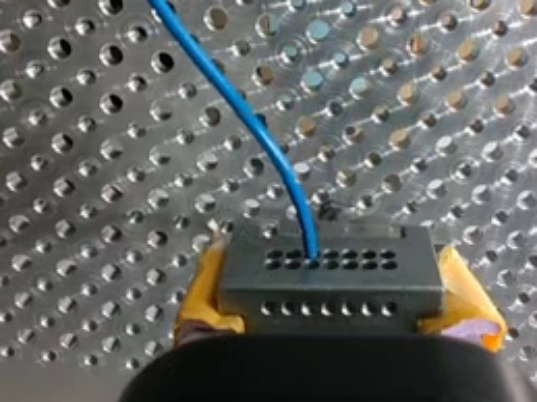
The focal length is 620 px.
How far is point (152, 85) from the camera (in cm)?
25.4
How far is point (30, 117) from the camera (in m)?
0.259
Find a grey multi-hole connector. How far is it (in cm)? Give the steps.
Location: (365, 291)
Edges: (222, 278), (440, 278)
Size in pixels = 440 - 222 = 218 px
Physical size: about 4.3 cm
Distance = focal length * physical size / size in pixels = 620 * 4.3 / 218 = 12.2 cm
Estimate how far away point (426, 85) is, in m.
0.255
